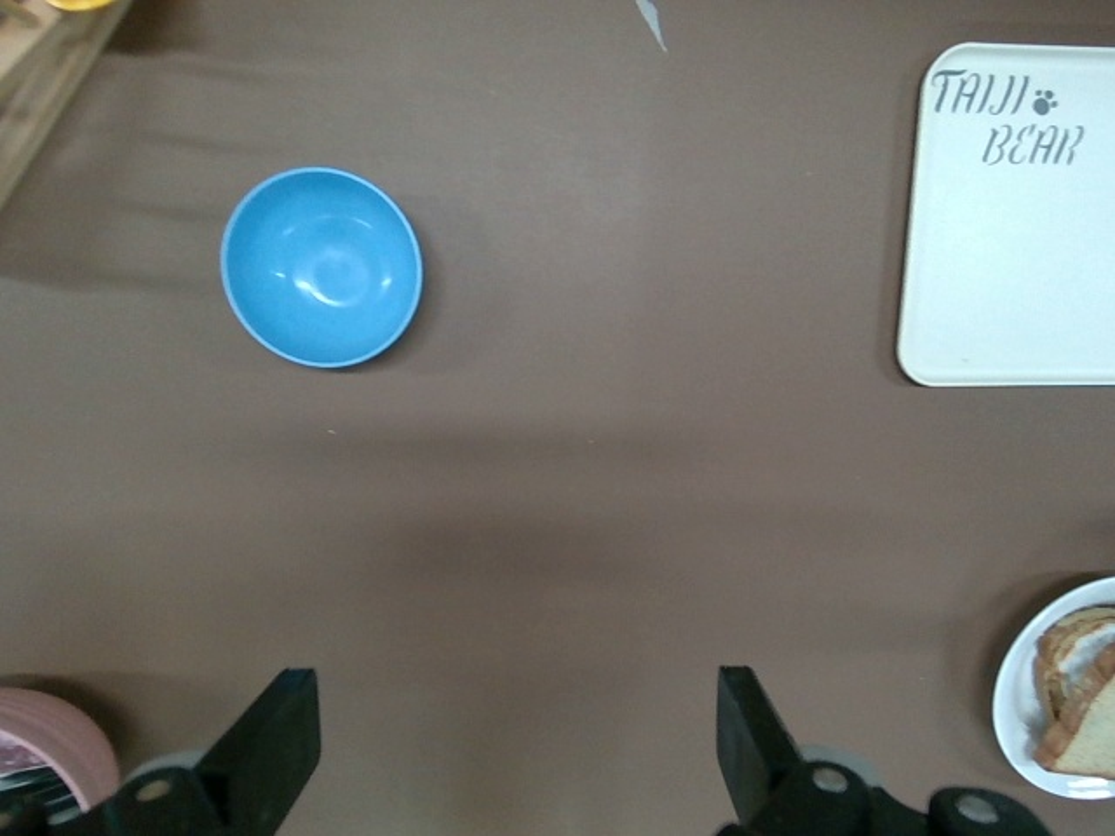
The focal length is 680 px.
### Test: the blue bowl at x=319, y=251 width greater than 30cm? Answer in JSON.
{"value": false}

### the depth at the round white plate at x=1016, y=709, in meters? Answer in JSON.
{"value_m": 0.625}

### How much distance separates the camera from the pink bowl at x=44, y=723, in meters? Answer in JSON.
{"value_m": 0.503}

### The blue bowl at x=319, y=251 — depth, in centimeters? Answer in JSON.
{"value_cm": 49.8}

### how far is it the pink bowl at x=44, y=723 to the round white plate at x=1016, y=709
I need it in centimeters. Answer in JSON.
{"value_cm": 82.4}

